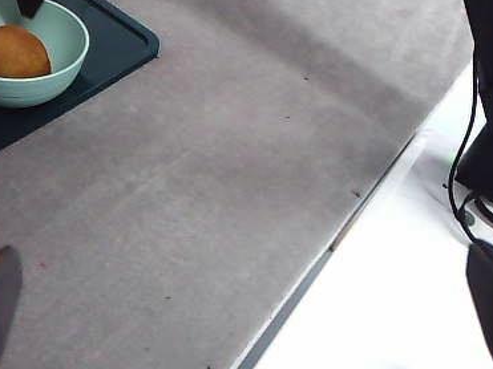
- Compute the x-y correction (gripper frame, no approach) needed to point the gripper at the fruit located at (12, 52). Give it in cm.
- Move 19.8 centimeters left and 5.8 centimeters down.
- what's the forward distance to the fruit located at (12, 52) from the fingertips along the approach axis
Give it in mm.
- Close to 392 millimeters.
